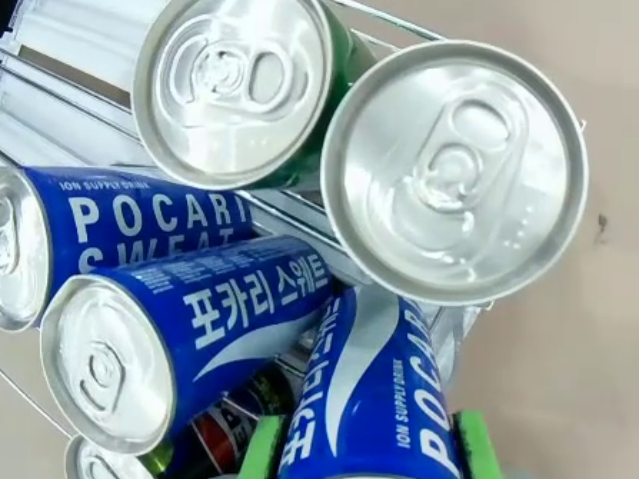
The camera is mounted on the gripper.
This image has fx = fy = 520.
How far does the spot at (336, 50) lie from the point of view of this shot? 10.4 centimeters
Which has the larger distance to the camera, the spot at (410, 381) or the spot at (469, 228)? The spot at (410, 381)
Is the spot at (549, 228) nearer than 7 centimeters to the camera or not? No
